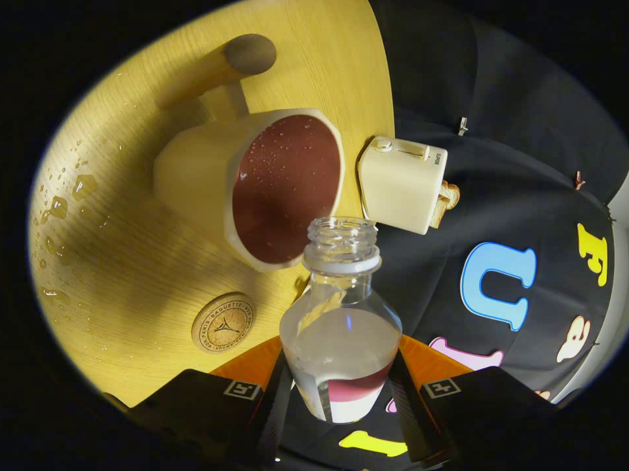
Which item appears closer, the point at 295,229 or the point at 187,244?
the point at 295,229

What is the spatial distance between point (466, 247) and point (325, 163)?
2.191 feet

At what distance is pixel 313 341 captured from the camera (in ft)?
0.279

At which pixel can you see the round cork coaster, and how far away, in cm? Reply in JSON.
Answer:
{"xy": [223, 322], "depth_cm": 19.0}

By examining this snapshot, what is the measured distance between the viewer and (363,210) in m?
0.482

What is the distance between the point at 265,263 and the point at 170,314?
0.424 feet

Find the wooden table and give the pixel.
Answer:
[115,261]

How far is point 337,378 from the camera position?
0.080 meters

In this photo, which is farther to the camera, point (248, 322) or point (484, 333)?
point (484, 333)

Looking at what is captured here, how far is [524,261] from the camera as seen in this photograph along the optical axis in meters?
0.459

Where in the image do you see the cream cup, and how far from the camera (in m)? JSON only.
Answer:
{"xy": [200, 173], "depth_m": 0.061}

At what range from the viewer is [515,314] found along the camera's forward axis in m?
0.396

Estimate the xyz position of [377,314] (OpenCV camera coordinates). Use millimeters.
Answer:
(28, 42, 91)

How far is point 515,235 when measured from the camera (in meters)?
0.513

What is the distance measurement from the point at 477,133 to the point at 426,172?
2.759ft

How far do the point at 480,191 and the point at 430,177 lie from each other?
560 mm

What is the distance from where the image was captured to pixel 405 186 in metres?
0.347

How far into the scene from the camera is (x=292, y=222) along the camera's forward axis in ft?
0.391

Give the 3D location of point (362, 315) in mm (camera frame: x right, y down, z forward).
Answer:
(20, 41, 88)

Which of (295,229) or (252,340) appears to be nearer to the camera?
(295,229)
